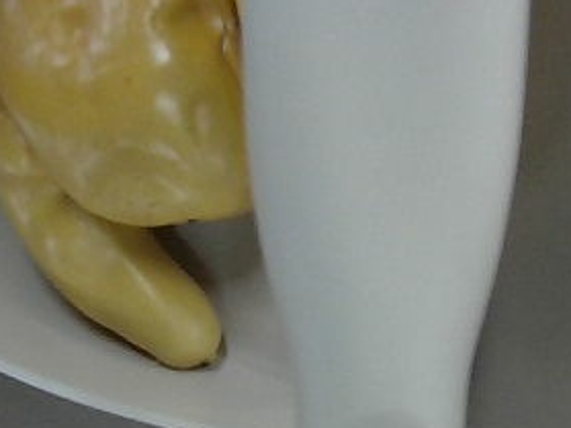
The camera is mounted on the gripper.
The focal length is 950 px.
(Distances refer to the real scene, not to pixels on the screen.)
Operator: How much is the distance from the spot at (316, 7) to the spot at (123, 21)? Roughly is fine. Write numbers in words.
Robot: Ninety-seven millimetres
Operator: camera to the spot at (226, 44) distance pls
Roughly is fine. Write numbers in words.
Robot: Two hundred seven millimetres
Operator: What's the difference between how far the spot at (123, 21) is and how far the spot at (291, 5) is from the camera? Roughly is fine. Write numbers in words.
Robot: Eighty-six millimetres
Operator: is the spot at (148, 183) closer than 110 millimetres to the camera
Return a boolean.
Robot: False
